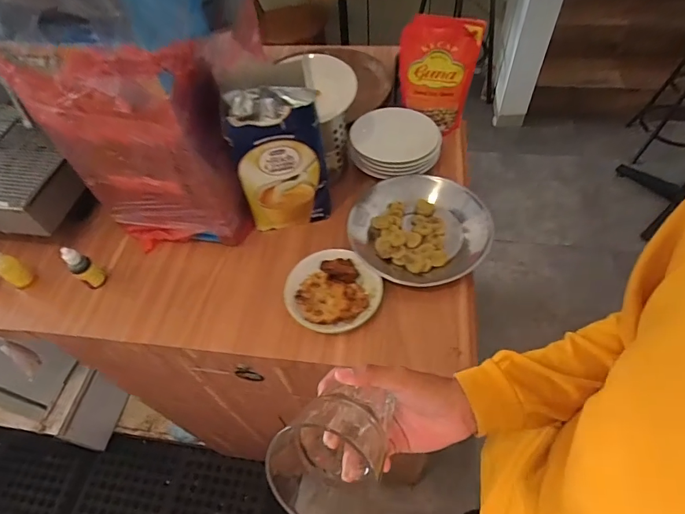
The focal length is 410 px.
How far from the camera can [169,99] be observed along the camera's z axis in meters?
0.448

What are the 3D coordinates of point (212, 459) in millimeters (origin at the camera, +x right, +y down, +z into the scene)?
(-442, 685, 1396)

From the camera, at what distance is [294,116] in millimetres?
513

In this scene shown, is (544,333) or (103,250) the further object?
(544,333)

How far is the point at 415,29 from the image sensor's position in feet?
2.153

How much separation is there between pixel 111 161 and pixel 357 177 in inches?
15.28

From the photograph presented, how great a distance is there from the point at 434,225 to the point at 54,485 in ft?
5.128

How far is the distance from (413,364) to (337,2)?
83.99 inches

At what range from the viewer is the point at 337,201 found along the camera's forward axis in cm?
75.2

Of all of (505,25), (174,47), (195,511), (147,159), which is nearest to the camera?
(174,47)

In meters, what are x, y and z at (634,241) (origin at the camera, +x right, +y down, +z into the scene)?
(1.227, -0.067, 1.730)

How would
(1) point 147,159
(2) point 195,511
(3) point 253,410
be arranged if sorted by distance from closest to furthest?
1. (1) point 147,159
2. (3) point 253,410
3. (2) point 195,511

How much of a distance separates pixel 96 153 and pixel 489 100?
2.106 m

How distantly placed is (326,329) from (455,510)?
105.3 cm

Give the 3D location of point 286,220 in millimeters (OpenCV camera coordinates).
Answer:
(-91, -58, 663)

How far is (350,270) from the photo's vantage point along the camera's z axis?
0.590 metres

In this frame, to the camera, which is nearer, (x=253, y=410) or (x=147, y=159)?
(x=147, y=159)

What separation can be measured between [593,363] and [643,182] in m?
1.887

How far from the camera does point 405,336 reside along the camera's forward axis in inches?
21.89

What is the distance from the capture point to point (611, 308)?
1.670 metres

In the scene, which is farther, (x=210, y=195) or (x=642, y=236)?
(x=642, y=236)

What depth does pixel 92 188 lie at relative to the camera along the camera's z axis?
0.603 meters

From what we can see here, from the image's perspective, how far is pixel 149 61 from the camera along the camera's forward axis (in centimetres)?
40.9
